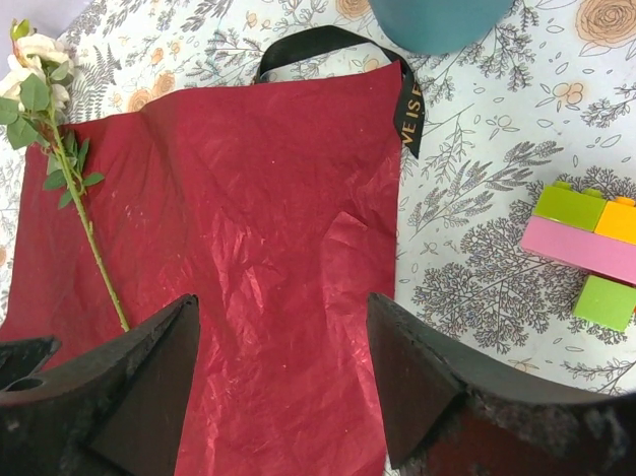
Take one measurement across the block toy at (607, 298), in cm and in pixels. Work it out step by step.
Actual size ≈ 2.5 cm
Edge pixels: (599, 323), (614, 281)
Size in the image = sqrt((614 - 599)^2 + (323 - 281)^2) = 45 px
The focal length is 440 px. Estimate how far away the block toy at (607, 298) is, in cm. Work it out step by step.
Depth = focal length * actual size / size in the image = 440 * 2.5 / 45 = 24.4 cm
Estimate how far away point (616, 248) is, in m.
0.234
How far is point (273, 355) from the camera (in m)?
0.367
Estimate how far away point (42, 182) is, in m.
0.573
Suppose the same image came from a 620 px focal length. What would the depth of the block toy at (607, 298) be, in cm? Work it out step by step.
Depth = focal length * actual size / size in the image = 620 * 2.5 / 45 = 34.4 cm
